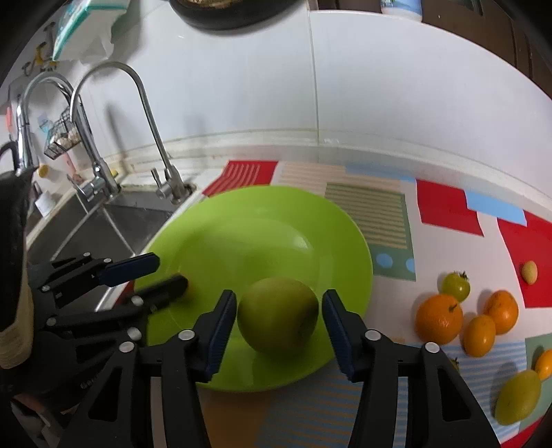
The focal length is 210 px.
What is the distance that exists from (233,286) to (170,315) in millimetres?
63

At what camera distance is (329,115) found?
10.27 inches

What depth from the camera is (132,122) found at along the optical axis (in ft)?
1.171

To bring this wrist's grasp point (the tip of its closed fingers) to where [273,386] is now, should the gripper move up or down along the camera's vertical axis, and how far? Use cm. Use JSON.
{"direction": "down", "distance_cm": 5.6}

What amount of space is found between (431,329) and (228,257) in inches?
7.44

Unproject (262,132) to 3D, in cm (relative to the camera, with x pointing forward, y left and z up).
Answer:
(31.4, 2.8, 16.8)

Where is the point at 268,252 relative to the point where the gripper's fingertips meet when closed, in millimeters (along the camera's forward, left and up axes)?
(76, 11, 22)

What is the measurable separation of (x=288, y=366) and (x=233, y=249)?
0.420 feet

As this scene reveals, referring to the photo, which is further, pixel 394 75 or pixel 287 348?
pixel 394 75

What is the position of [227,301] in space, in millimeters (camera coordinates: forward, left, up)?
(101, 26, -32)

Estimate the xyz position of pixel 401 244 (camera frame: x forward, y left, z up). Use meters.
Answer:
(0.196, -0.128, -0.008)

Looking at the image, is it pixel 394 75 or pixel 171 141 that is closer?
pixel 394 75

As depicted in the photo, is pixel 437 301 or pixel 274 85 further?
pixel 274 85

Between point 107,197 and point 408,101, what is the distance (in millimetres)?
662

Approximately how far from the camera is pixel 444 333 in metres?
0.105

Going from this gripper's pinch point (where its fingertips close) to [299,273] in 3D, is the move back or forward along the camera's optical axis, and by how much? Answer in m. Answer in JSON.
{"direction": "forward", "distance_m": 0.055}

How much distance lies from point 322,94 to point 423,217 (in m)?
0.211

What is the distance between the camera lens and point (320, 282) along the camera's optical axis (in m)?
0.171

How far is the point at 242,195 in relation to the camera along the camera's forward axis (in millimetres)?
255

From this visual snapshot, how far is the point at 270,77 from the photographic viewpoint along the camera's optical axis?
241mm

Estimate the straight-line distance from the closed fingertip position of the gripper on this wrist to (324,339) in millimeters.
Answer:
44

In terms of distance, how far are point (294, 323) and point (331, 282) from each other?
80mm

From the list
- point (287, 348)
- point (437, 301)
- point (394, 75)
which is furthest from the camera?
point (394, 75)

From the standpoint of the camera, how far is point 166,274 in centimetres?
18.9

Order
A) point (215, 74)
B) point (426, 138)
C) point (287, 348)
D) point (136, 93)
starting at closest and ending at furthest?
point (287, 348)
point (426, 138)
point (215, 74)
point (136, 93)

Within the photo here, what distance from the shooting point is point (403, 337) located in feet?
0.433

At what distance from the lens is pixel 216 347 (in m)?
0.072
